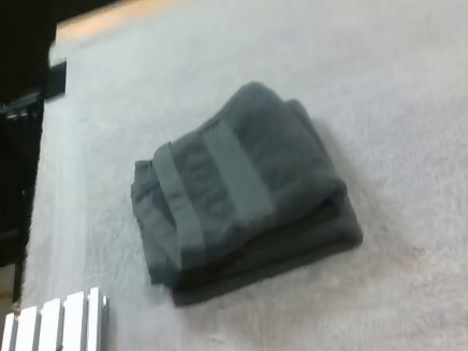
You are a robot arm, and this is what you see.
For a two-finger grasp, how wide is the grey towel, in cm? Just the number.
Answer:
16
